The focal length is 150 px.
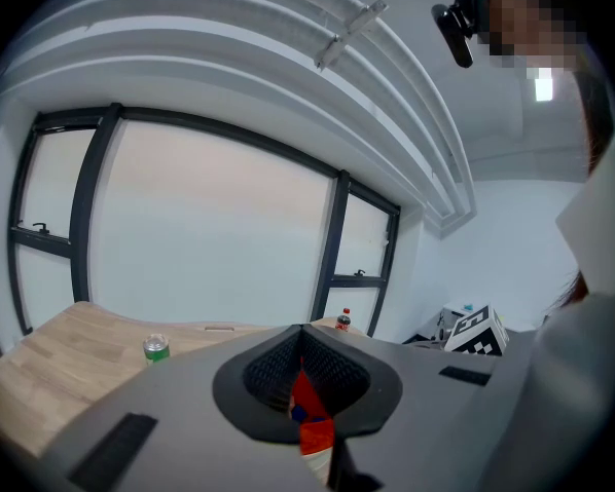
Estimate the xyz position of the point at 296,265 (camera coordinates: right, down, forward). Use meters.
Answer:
(-0.078, 0.142, 1.117)

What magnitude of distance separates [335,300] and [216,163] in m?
1.371

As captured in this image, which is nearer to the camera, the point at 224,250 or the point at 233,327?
the point at 233,327

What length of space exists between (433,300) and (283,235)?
2.379m

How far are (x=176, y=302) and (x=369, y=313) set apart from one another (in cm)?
182.2

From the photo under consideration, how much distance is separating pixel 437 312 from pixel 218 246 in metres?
2.796

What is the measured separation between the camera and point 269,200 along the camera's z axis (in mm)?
973

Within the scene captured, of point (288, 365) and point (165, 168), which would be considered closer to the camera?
point (288, 365)

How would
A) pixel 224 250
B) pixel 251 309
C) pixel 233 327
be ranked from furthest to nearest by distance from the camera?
1. pixel 251 309
2. pixel 224 250
3. pixel 233 327

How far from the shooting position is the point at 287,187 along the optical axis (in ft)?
3.369

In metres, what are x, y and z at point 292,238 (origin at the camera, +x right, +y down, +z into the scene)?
(-0.104, -0.051, 1.082)

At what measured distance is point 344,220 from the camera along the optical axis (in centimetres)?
122.0

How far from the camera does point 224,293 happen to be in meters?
0.872

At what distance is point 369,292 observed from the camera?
5.194 ft

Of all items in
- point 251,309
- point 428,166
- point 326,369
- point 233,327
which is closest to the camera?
point 326,369

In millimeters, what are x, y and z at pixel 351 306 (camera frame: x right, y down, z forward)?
(436, 598, 1454)

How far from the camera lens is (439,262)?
1.923m

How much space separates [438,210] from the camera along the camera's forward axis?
5.802 ft

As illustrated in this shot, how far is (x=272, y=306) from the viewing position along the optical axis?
1044 millimetres

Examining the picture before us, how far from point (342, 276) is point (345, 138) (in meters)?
1.028

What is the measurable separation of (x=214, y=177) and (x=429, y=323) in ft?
9.959

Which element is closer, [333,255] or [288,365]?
[288,365]

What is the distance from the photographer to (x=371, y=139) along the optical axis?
95.5cm
